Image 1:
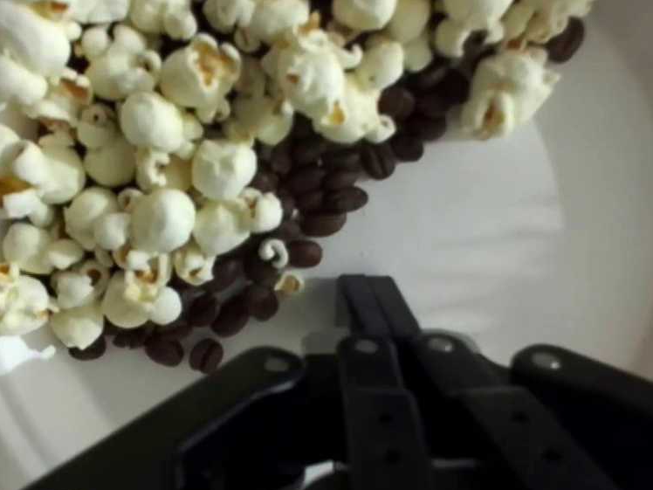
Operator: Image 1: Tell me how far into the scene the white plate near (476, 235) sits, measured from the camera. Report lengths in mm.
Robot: 172 mm
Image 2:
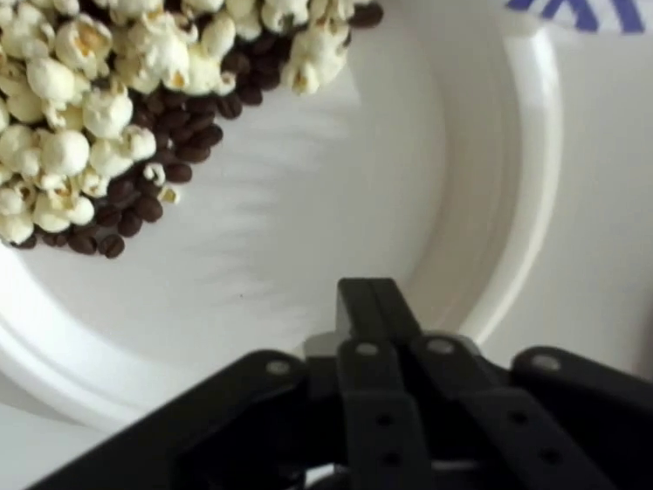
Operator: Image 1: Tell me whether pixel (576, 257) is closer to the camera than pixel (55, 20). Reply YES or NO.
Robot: NO
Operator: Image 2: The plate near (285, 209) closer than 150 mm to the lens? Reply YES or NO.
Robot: NO
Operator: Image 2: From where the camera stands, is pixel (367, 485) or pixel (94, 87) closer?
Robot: Pixel (367, 485)
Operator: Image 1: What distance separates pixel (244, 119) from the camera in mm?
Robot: 149 mm
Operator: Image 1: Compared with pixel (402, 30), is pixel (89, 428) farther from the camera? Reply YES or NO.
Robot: YES
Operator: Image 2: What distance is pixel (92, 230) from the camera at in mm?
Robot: 222 mm
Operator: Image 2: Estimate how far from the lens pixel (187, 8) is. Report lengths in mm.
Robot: 193 mm
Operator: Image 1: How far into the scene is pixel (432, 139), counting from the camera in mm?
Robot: 163 mm
